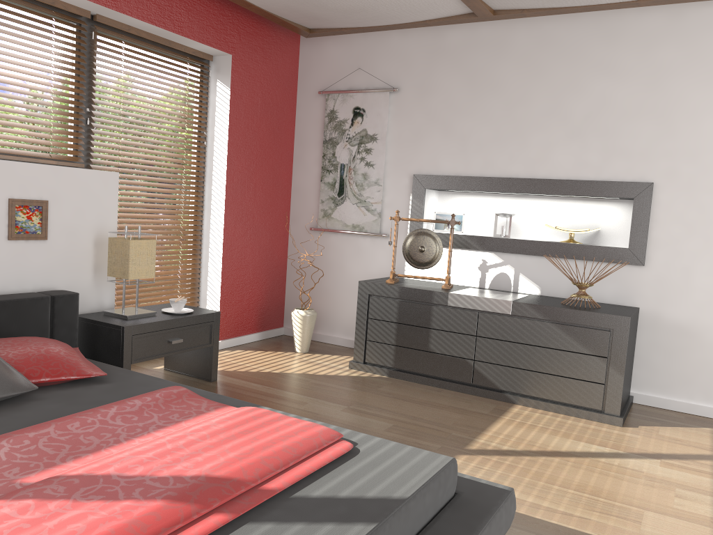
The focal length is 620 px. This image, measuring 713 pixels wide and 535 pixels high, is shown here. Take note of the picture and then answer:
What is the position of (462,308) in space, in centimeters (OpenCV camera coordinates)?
(66, 26, 384)

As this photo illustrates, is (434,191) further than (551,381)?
Yes

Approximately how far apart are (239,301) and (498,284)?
1.92 meters

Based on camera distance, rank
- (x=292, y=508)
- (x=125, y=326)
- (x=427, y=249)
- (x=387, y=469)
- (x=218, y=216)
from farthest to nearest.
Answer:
(x=218, y=216) > (x=427, y=249) > (x=125, y=326) > (x=387, y=469) > (x=292, y=508)

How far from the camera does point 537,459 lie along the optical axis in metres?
2.83

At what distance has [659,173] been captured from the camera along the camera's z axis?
3.75 m

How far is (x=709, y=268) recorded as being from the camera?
12.0ft

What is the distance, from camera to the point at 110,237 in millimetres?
3315

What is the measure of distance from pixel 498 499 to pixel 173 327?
2055 millimetres

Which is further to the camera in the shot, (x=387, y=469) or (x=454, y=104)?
(x=454, y=104)

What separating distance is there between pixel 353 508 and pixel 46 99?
2947 mm

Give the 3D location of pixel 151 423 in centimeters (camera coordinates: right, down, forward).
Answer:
(-67, 51, 202)

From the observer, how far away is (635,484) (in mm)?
2629

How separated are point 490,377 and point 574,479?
45.1 inches

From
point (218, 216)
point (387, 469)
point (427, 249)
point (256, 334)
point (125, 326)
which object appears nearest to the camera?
point (387, 469)

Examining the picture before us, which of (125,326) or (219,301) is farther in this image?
(219,301)

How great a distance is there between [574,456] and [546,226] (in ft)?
6.19

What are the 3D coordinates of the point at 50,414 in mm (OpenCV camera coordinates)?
(-1050, 505, 2119)

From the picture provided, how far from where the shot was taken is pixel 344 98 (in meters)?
4.79

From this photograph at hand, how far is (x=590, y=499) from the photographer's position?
2452mm

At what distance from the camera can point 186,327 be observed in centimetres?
346

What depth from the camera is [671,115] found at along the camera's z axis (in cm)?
370

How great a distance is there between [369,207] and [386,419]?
195 centimetres
